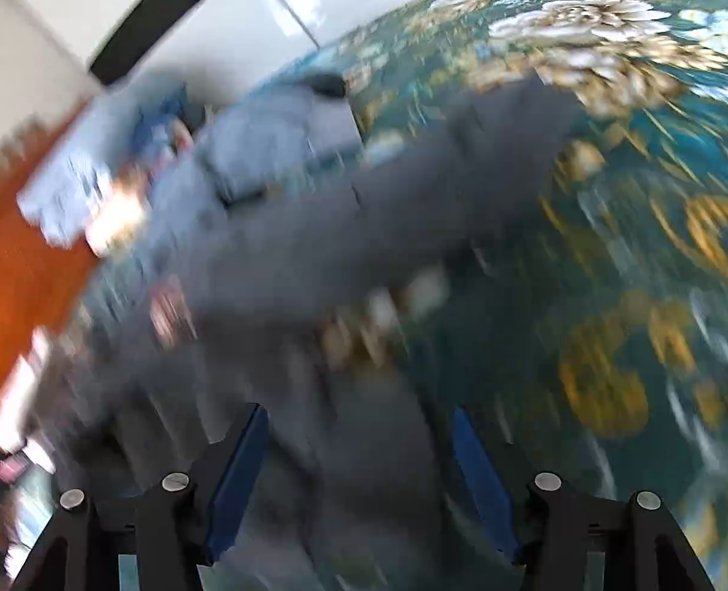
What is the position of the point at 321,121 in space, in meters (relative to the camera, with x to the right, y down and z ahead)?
(-0.048, -0.197, 0.383)

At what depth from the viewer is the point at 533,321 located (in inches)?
6.25

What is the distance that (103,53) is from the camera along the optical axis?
1.30 m

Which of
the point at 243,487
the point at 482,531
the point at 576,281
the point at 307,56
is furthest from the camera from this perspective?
the point at 307,56

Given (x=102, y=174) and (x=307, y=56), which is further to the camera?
(x=307, y=56)

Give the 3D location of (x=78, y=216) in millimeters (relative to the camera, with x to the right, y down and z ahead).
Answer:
(-947, -280, 940)

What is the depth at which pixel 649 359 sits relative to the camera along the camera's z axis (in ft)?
0.38

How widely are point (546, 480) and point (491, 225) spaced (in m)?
0.17

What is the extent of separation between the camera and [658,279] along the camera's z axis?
0.427 ft

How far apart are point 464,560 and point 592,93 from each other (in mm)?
333

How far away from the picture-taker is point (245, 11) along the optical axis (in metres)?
1.28

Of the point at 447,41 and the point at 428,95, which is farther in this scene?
the point at 447,41

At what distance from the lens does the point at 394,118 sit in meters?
0.39

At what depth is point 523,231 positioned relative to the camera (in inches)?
7.57

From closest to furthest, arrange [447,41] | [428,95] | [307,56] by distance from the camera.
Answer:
[428,95]
[447,41]
[307,56]

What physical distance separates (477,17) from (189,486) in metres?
0.75

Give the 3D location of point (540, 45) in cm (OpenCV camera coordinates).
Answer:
(20.9, -30.0, 32.8)

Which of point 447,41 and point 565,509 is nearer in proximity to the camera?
point 565,509

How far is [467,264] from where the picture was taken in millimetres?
202

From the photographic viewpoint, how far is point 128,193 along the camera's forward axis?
38.18 inches

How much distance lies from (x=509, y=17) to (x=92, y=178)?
1120 millimetres

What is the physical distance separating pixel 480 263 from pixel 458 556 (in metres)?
0.15

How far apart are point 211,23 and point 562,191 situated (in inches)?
73.93
